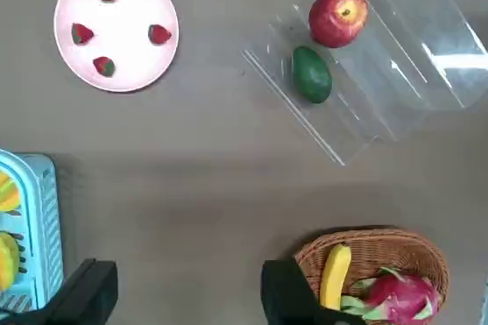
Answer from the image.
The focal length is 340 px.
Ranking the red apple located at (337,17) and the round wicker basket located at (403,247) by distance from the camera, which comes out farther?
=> That's the round wicker basket.
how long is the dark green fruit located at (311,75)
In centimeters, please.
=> Estimated 9.8 cm.
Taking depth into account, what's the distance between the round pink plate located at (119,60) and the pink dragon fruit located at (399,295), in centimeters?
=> Roughly 66.0 cm.
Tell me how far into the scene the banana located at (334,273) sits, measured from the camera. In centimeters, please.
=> The camera is 64.1 cm from the banana located at (334,273).
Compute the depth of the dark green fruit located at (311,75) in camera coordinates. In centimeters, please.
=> Somewhere near 54.0 cm.
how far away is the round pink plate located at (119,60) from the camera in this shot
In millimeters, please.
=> I'd estimate 572 mm.
